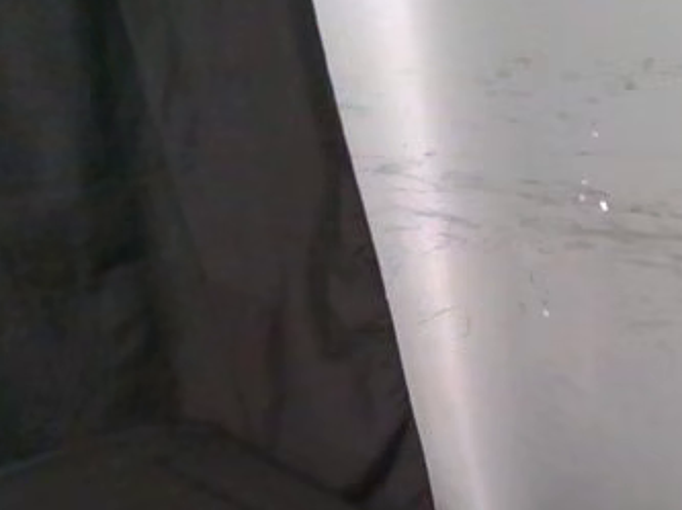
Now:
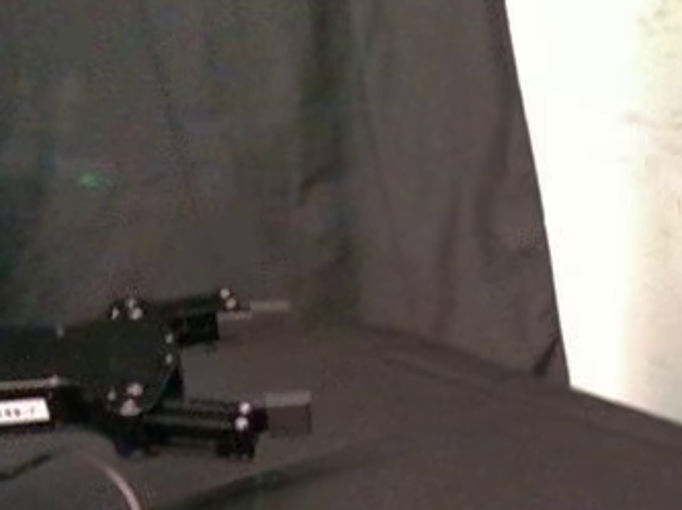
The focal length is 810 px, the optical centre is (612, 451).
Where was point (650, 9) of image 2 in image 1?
[490, 68]
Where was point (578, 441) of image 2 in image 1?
out of view
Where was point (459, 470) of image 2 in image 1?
out of view
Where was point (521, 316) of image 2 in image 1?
[366, 396]
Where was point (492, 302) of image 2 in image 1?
[332, 382]
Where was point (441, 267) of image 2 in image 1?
[271, 348]
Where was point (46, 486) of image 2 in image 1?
out of view
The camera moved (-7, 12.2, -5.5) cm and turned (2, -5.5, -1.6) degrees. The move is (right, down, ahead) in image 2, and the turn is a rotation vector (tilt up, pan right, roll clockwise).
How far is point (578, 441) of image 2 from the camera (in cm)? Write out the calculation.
Same point in image 1: out of view, so can't triangulate
Depth by eye ≈ 54.1 cm
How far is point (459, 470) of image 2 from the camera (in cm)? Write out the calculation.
Same point in image 1: out of view, so can't triangulate
Depth by eye ≈ 50.5 cm
